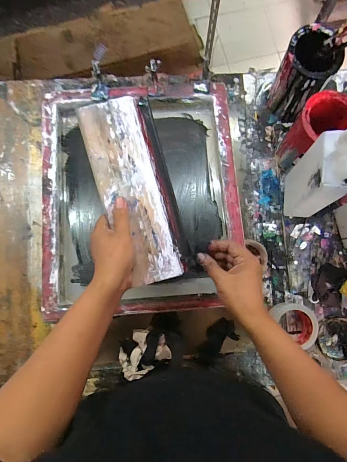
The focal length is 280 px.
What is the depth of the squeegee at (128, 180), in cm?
45.0
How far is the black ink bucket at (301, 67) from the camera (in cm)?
59.5
